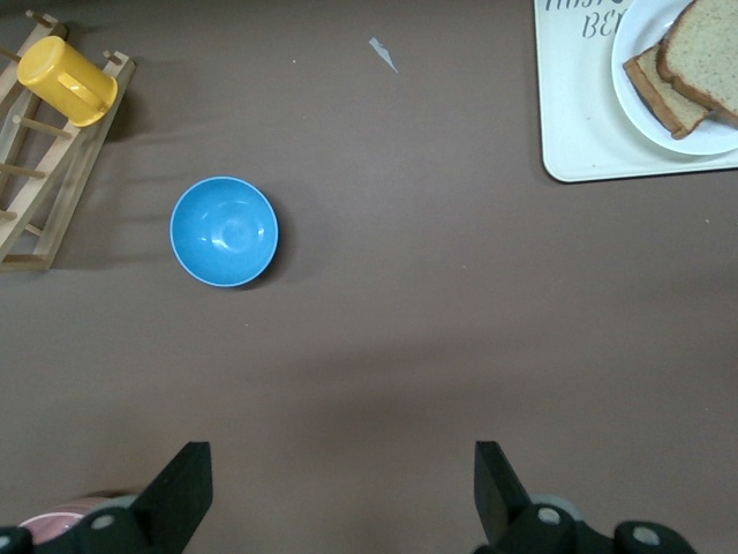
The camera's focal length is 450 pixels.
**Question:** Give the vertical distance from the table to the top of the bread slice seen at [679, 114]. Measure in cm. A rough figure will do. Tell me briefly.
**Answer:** The top of the bread slice seen at [679, 114] is 4 cm above the table.

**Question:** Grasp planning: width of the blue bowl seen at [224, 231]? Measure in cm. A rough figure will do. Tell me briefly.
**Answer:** The real-world width of the blue bowl seen at [224, 231] is close to 13 cm.

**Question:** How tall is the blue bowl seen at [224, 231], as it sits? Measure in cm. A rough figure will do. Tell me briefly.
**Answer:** The blue bowl seen at [224, 231] stands 5 cm high.

